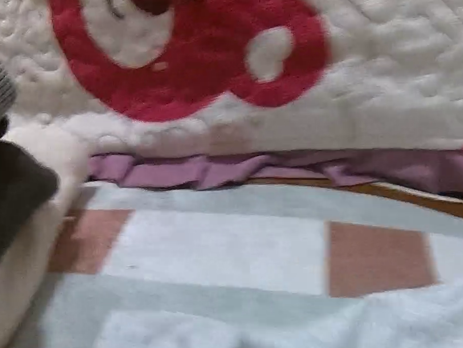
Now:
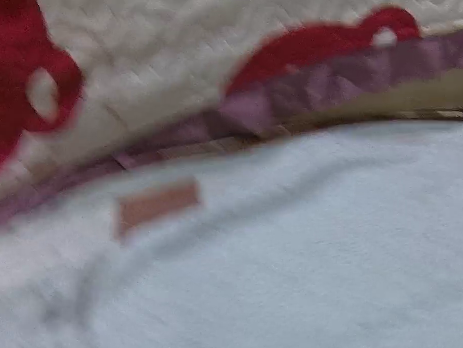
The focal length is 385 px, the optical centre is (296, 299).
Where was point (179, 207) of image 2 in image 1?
[417, 267]
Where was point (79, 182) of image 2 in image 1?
[273, 175]
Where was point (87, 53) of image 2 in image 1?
[348, 33]
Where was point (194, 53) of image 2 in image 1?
[462, 90]
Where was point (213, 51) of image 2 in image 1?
out of view
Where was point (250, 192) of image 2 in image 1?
out of view
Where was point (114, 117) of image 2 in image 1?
[346, 120]
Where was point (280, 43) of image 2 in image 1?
out of view
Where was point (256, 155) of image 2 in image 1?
out of view
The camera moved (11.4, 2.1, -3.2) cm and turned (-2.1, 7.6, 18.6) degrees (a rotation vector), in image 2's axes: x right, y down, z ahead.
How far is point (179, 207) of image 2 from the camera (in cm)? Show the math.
In image 1: (417, 267)
Lens distortion: too large to triangulate
Depth: about 25.7 cm
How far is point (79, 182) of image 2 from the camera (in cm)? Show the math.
In image 1: (273, 175)
Lens distortion: too large to triangulate
Depth: about 29.4 cm
